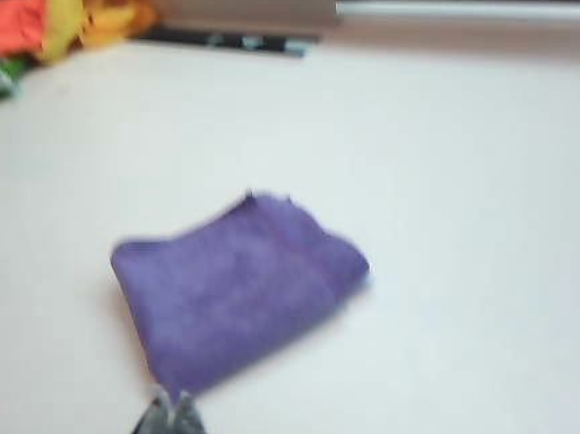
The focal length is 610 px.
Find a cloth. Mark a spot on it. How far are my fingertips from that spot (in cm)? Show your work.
Where the fingertips would meet: at (175, 402), depth ≈ 9.6 cm
Cloth: at (232, 279), depth ≈ 46.4 cm
Ahead = object depth - fingertip depth = 46.4 - 9.6 = 36.8 cm
Right of the fingertips ≈ 0.9 cm
Down from the fingertips ≈ 5.1 cm
Total distance = √(ahead² + right² + down²) = √(36.8² + 0.9² + 5.1²) = 37.2 cm
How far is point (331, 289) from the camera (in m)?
0.42
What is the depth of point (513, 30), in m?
0.71
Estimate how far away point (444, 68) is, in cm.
67.7
